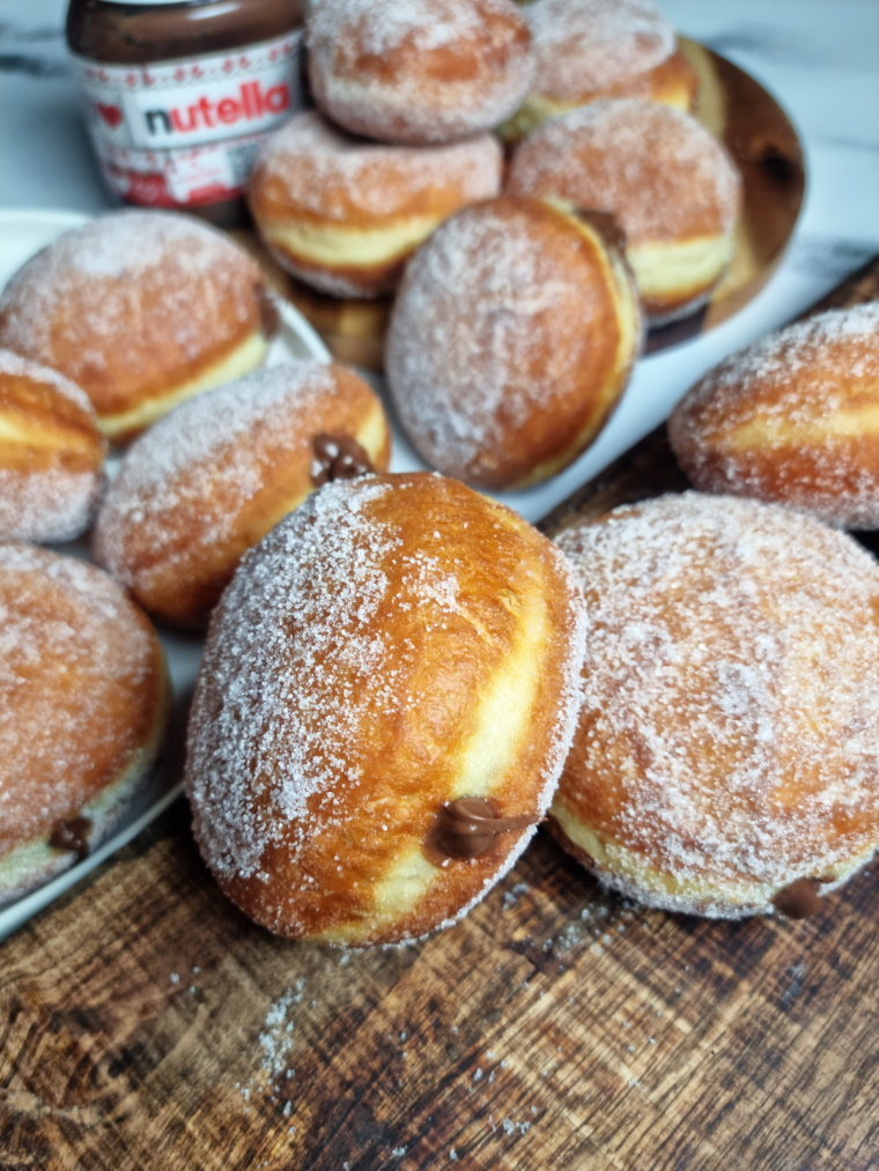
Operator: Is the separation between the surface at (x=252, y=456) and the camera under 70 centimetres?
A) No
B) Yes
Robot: B)
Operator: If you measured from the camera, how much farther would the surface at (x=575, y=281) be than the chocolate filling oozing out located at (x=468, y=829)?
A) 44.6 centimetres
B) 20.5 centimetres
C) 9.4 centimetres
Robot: C)
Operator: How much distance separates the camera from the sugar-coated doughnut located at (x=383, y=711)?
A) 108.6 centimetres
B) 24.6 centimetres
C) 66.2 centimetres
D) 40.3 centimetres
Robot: B)
